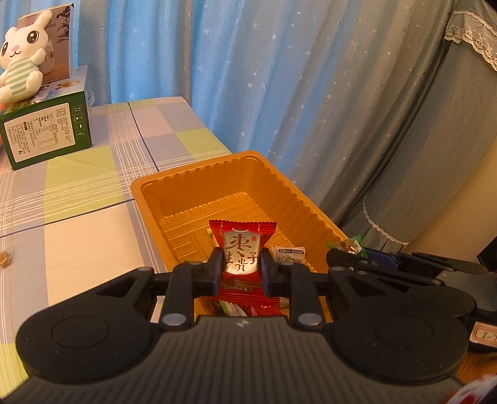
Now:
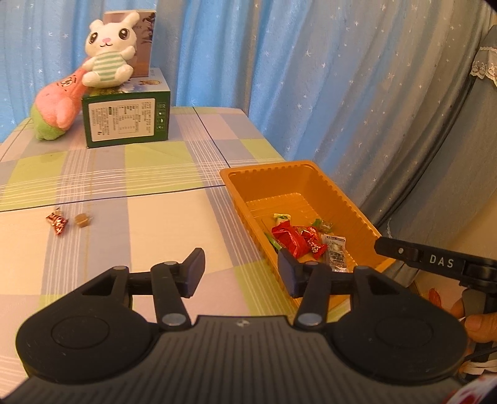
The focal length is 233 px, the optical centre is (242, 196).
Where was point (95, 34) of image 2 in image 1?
[6, 44]
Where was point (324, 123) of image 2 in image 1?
[282, 102]
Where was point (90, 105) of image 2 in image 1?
[5, 124]
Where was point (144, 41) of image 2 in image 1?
[60, 39]
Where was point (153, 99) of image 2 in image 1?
[66, 104]
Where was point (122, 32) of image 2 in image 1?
[30, 35]
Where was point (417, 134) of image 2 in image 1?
[387, 105]
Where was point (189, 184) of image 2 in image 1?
[109, 199]
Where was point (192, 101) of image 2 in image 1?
[132, 95]
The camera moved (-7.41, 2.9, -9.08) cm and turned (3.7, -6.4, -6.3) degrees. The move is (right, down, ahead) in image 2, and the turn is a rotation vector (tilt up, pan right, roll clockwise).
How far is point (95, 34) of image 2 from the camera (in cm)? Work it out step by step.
Same point in image 1: (6, 44)
Lens distortion: too large to triangulate
Depth ≈ 34.0 cm
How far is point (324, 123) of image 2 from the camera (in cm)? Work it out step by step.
Same point in image 1: (282, 102)
Lens distortion: too large to triangulate
Depth ≈ 93.4 cm
